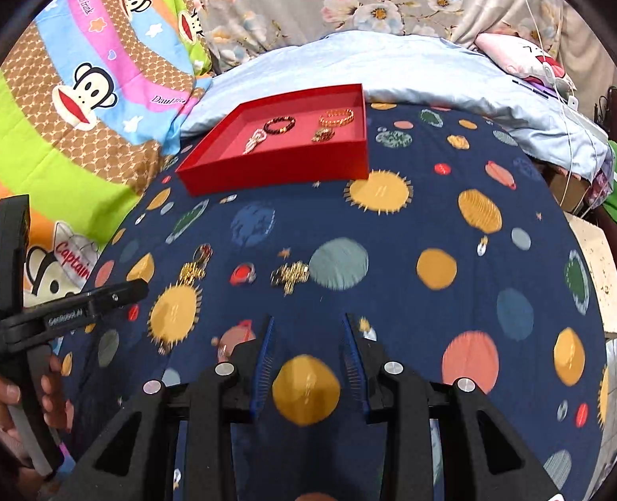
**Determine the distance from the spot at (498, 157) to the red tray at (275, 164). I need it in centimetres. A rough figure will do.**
30

